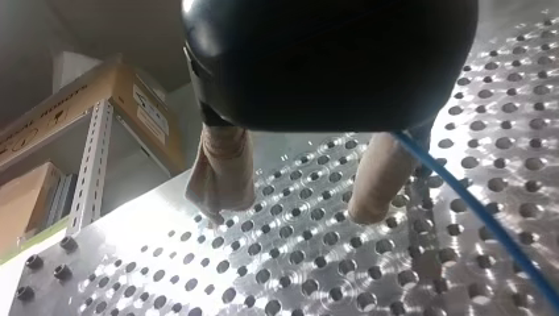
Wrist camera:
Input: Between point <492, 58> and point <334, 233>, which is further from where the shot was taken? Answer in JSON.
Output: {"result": "point <492, 58>"}
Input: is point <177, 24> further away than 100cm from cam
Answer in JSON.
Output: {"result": true}
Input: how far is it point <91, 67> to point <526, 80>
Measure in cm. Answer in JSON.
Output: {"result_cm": 197.6}
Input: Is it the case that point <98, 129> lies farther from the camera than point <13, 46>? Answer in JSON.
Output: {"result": false}
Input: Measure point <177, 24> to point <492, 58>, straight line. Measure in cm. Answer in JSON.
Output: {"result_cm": 212.5}
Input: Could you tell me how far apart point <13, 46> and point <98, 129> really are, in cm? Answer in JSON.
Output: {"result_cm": 121.0}
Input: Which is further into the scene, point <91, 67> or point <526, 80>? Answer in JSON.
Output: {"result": "point <91, 67>"}
